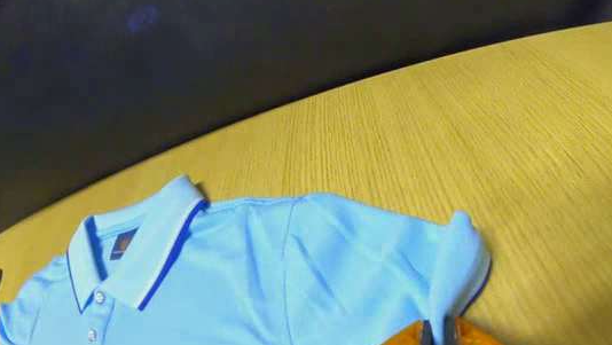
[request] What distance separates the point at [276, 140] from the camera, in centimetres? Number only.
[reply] 31.4
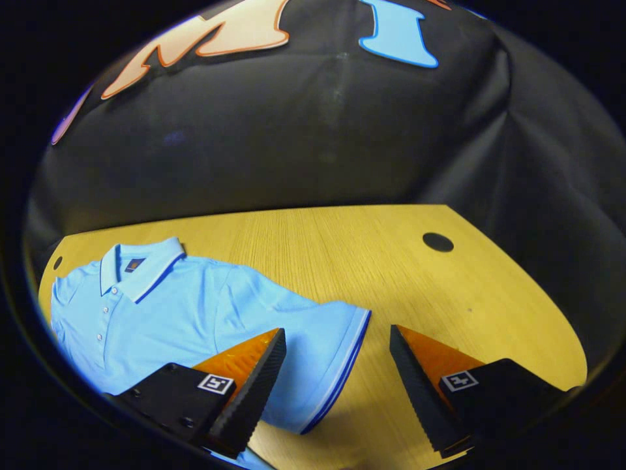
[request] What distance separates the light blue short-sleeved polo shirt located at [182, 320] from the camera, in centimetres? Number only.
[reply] 16.2
